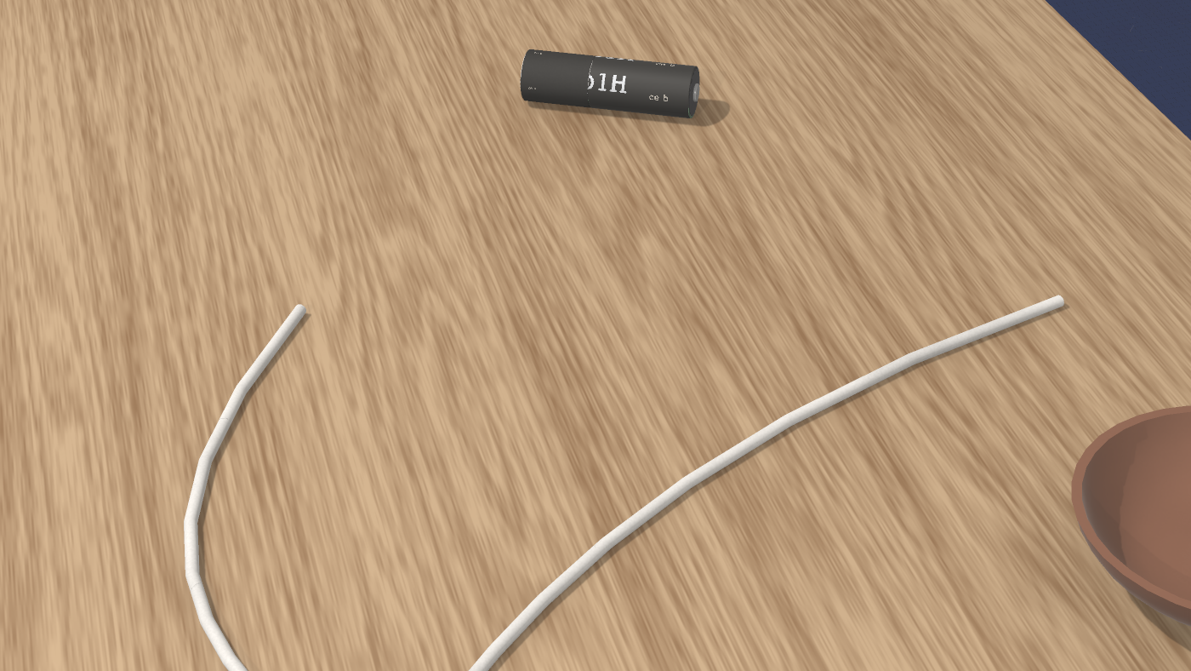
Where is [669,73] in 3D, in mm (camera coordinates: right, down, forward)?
(30, -104, 792)

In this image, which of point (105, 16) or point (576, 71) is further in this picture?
point (105, 16)

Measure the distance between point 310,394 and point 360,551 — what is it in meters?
0.081

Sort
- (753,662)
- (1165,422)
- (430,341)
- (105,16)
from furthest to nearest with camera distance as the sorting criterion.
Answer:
(105,16) → (430,341) → (1165,422) → (753,662)

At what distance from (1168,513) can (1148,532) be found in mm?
11

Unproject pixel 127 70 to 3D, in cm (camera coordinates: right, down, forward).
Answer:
(-19.9, -11.3, 84.8)

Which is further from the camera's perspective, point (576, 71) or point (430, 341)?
point (576, 71)

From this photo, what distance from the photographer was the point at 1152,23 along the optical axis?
9.233ft

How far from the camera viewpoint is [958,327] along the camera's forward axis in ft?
2.241

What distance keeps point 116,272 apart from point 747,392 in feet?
0.778

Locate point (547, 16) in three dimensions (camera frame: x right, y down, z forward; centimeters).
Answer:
(-2.1, -14.0, 87.8)

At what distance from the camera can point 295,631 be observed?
0.572 meters

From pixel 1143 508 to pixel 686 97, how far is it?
0.274 m

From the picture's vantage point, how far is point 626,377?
665 mm

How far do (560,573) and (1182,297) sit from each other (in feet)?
0.831

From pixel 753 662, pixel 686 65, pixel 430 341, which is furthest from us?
pixel 686 65

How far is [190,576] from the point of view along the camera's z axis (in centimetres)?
58.6

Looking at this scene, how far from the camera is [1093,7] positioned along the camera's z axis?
285.9cm

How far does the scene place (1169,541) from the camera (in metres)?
0.587

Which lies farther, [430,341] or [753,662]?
[430,341]

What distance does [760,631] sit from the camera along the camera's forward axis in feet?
1.860

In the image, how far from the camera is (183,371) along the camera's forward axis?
67.4 centimetres

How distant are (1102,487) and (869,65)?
11.56 inches
